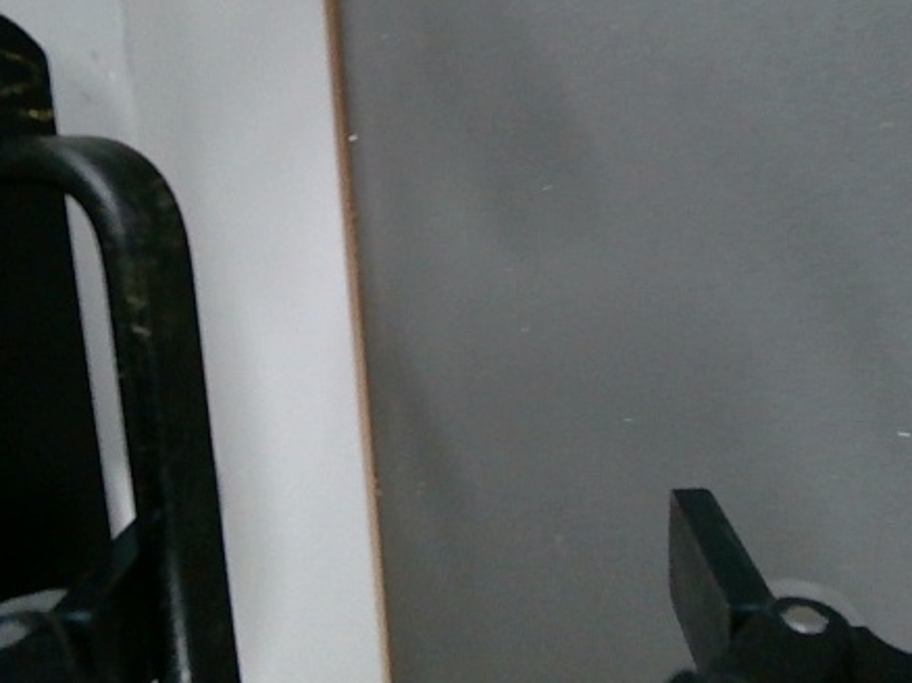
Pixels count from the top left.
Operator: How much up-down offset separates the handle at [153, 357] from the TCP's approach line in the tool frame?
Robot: 1.9 inches up
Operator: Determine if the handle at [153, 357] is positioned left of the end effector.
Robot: Yes
